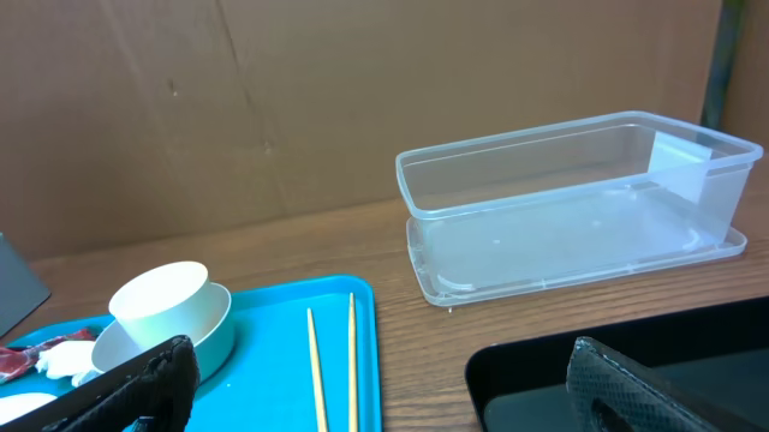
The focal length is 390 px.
- TCP lateral offset to the black tray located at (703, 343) (inches): right 9.0
- the white cup located at (161, 310) left-right relation to gripper: left
- the white cup located at (161, 310) approach depth from the fingertips (inches): 6.7
- TCP advance needed to reach the black tray (inches): 5.6
